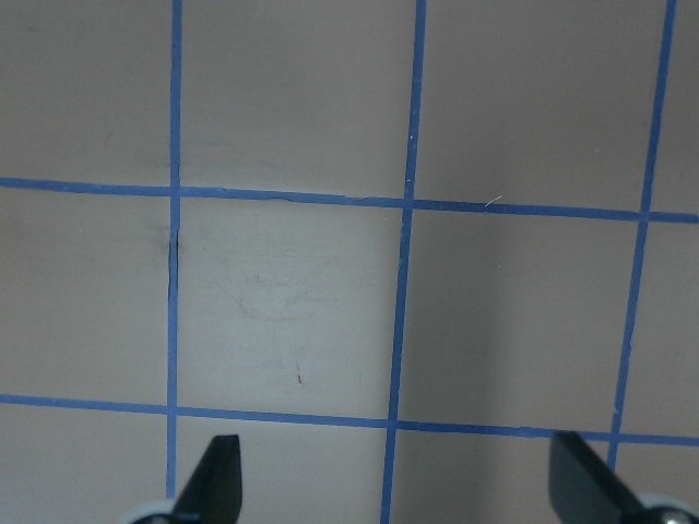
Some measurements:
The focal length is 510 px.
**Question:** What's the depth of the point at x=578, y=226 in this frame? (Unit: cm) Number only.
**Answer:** 52

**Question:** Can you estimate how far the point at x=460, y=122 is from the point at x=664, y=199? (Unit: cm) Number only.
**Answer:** 22

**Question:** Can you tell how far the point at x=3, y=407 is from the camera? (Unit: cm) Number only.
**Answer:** 55

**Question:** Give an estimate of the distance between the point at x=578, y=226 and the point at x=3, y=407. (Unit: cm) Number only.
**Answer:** 65

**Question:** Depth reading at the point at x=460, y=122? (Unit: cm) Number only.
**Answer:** 51

